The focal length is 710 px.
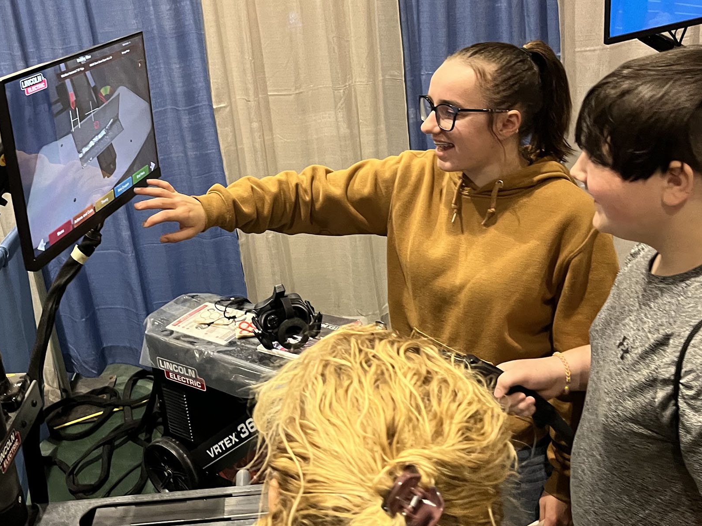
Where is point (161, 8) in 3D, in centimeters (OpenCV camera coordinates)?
(-65, -88, 246)

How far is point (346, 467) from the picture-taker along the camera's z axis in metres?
0.58

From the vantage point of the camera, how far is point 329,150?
9.00 feet

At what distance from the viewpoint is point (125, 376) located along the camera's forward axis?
9.78ft

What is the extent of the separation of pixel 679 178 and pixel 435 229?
24.8 inches

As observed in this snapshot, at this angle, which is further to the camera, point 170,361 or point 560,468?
point 170,361

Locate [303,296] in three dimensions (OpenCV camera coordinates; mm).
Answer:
(-198, 138, 2961)

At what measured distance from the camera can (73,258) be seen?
1.64 metres

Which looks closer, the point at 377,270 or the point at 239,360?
the point at 239,360

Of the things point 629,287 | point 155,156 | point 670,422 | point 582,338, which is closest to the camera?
point 670,422

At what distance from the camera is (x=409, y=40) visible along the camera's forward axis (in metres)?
2.58

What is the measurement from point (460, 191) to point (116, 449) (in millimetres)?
1759

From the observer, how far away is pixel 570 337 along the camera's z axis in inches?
49.4

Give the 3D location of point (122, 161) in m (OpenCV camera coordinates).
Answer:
(-0.50, -0.22, 1.55)

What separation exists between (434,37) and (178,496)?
1.96 meters

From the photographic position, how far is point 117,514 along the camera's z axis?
0.96m

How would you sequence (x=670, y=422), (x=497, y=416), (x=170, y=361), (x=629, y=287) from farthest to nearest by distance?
(x=170, y=361)
(x=629, y=287)
(x=670, y=422)
(x=497, y=416)

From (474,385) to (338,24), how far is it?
2.15m

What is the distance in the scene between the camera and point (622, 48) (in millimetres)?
2414

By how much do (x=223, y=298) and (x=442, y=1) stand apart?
1.26m

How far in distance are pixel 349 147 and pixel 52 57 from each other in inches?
43.2

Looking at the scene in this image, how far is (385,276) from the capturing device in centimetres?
294

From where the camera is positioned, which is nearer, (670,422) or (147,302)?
(670,422)
